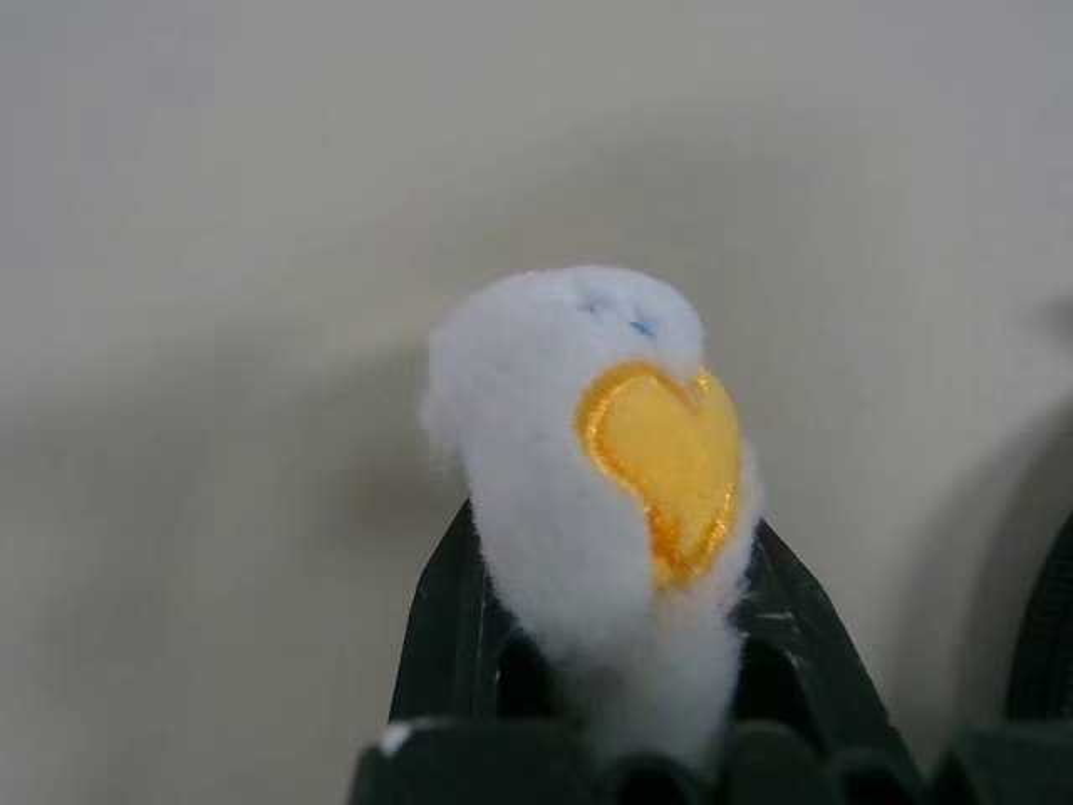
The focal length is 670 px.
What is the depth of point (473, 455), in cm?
7.0
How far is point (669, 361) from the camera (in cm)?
7.2
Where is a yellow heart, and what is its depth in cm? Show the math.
Pixel: (664, 440)
Edge pixels: (625, 365), (722, 545)
Size in the image = √((722 − 625)² + (545 − 365)²) = 204 px
Physical size ≈ 2.0 cm
Distance = focal length × physical size / size in the image = 670 × 2.0 / 204 = 6.6 cm
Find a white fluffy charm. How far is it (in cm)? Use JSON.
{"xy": [587, 423], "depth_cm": 6.4}
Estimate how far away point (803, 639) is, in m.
0.063
